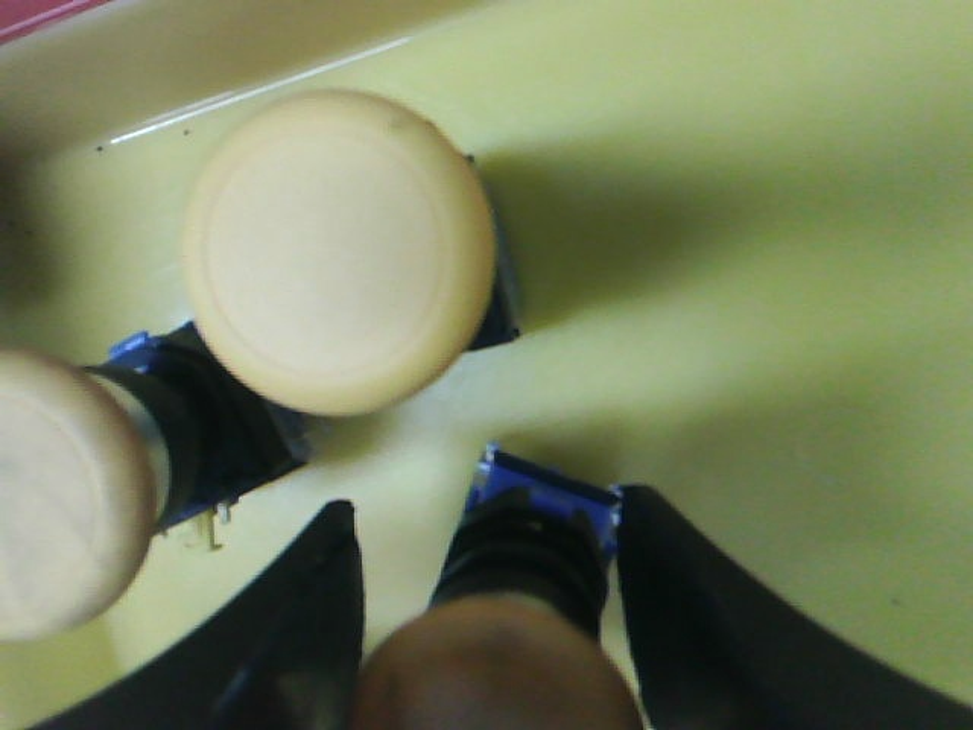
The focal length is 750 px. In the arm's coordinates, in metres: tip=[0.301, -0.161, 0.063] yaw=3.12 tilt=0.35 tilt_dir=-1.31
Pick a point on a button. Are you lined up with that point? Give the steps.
Button: at (502, 662)
Going straight down, the gripper lands at: (501, 553)
Gap right in the image ≈ 0.004 m
Gap up in the image ≈ 0.000 m
Image right, in the arm's axes = (cos(yaw), sin(yaw)) = (cos(3.12), sin(3.12)) = (-1.000, 0.022)
Image up, in the arm's axes = (-sin(yaw), cos(yaw)) = (-0.022, -1.000)
Move = gap right * image right + gap up * image up = 0.004 * (-1.000, 0.022) + 0.000 * (-0.022, -1.000) = (-0.004, 0.000) m
New position = tip + move = (0.301, -0.161) + (-0.004, 0.000) = (0.297, -0.161) m
Distance to move = sqrt((-0.004)^2 + 0.000^2) = 0.004 m
Lined up (within 0.02 m)? 0.004 < 0.02, so yes
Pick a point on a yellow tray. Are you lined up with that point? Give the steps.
Yellow tray: at (760, 228)
Going straight down, the gripper lands at: (501, 553)
Gap right in the image ≈ 0.052 m
Gap up in the image ≈ 0.055 m
Image right, in the arm's axes = (cos(yaw), sin(yaw)) = (cos(3.12), sin(3.12)) = (-1.000, 0.022)
Image up, in the arm's axes = (-sin(yaw), cos(yaw)) = (-0.022, -1.000)
Move = gap right * image right + gap up * image up = 0.052 * (-1.000, 0.022) + 0.055 * (-0.022, -1.000) = (-0.053, -0.054) m
New position = tip + move = (0.301, -0.161) + (-0.053, -0.054) = (0.248, -0.215) m
Distance to move = sqrt((-0.053)^2 + (-0.054)^2) = 0.076 m
Lined up (within 0.02 m)? 0.076 >= 0.02, so no
